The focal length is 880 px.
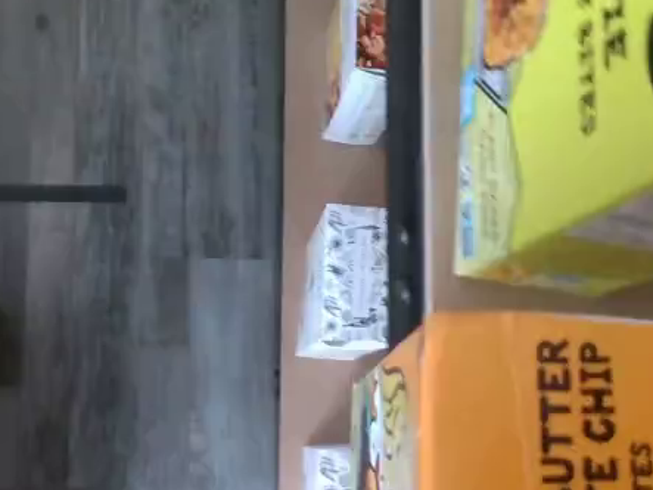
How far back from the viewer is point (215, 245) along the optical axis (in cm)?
101.5

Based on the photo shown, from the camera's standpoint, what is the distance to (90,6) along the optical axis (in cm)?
105.7

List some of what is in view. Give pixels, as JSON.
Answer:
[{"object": "orange box", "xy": [563, 475]}]

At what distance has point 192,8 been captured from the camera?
107.0 centimetres

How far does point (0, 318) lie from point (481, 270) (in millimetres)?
805

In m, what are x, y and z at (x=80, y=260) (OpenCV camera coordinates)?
(-0.271, 0.018, 0.992)

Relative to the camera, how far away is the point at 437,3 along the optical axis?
310 mm

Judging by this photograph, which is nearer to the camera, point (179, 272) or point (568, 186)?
point (568, 186)

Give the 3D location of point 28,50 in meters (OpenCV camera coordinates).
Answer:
(-0.336, -0.217, 1.038)

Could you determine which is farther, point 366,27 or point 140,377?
point 140,377

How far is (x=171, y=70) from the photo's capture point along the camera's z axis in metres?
1.05

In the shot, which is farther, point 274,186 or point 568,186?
point 274,186

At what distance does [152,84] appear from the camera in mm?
1044

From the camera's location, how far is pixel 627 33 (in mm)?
187

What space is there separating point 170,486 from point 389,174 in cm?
69.5

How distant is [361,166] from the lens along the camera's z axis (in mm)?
975

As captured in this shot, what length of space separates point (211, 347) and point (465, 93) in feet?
2.43

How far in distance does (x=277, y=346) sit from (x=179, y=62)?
348 millimetres
